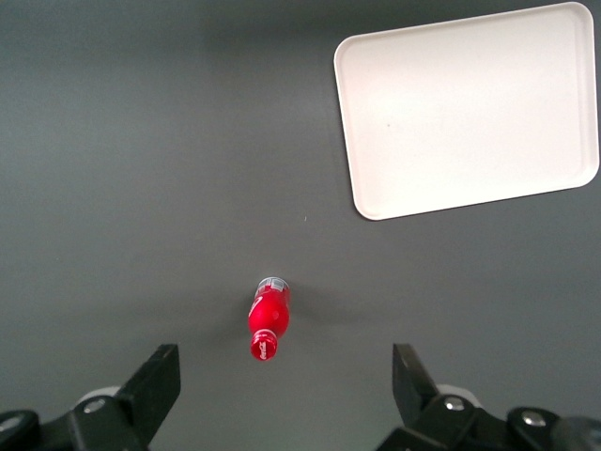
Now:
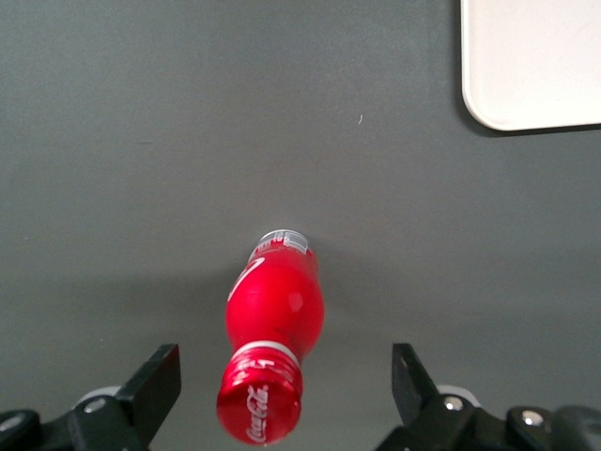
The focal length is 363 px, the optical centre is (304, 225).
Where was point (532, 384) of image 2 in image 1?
[413, 348]
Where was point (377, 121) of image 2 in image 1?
[313, 219]
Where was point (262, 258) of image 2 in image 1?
[261, 297]
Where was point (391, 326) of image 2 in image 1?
[332, 322]
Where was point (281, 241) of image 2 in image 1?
[269, 286]
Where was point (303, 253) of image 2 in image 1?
[280, 291]
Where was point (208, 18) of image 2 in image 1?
[225, 177]
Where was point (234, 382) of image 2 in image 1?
[255, 341]
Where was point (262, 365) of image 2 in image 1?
[263, 336]
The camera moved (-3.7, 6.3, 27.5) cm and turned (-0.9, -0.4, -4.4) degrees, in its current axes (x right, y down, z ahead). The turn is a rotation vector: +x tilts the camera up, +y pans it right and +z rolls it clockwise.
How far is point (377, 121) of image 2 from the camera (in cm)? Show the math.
In image 1: (313, 219)
Lens distortion: small
Corrected for the turn = (313, 219) rotated by (0.9, 0.4, 4.4) degrees = (316, 214)
Disparity in y = 214 − 121 = 93 px
Pixels from centre = 214 − 225 = -11 px
Depth = (focal length × move down − pixels from centre × move ahead) / disparity = (363 × 6.3 − (-11) × 27.5) / 93 = (2286.9 − (-302.5)) / 93 = 2589.4 / 93 = 27.8 cm
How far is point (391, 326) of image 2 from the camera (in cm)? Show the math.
In image 1: (332, 322)
Lens distortion: small
Corrected for the turn = (332, 322) rotated by (0.9, 0.4, 4.4) degrees = (327, 318)
Disparity in x = 327 − 391 = -64 px
Pixels from centre = 327 − 304 = 23 px
Depth = (focal length × move right − pixels from centre × move ahead) / disparity = (363 × (-3.7) − 23 × 27.5) / (-64) = (-1343.1 − 632.5) / (-64) = -1975.6 / (-64) = 30.9 cm
